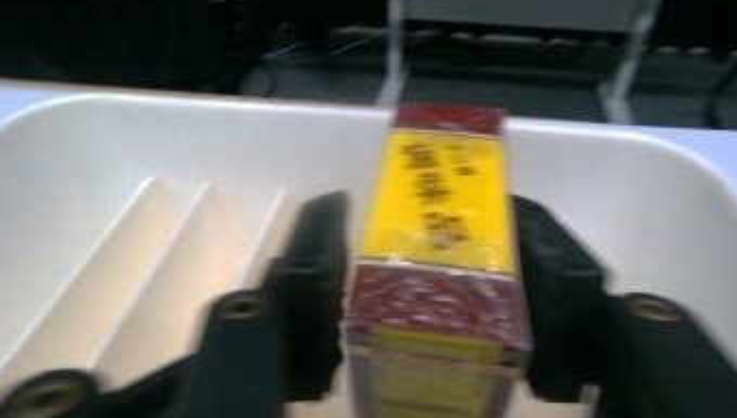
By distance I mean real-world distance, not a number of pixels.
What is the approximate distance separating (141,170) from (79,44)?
4.764ft

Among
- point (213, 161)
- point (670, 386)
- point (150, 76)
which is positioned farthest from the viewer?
point (150, 76)

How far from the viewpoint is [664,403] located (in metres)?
0.053

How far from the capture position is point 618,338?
0.065 meters

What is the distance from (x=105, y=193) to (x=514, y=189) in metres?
0.160

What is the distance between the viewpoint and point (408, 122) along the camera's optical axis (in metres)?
0.082

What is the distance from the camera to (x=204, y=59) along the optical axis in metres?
1.487

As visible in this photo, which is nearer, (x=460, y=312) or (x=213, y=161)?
(x=460, y=312)

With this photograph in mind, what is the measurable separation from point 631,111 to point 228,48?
4.727ft

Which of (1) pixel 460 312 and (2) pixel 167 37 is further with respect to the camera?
(2) pixel 167 37

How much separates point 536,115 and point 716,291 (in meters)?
1.622

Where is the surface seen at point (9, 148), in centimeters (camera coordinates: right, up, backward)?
(-12.2, 2.1, -16.0)

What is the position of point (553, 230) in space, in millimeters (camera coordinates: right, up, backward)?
(33, -4, -83)

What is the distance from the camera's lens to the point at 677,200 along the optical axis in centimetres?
14.8

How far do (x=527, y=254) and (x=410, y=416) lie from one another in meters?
0.033

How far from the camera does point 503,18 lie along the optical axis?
1.566 m

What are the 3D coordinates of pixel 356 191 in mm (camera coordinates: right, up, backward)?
(-4, 6, -176)

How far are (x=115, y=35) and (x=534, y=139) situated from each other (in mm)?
1518

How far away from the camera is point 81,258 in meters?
0.186

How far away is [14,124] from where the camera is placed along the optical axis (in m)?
0.162

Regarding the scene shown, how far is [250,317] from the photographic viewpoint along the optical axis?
0.219ft

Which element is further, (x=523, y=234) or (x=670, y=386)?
(x=523, y=234)

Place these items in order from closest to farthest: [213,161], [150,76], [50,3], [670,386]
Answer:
[670,386]
[213,161]
[50,3]
[150,76]
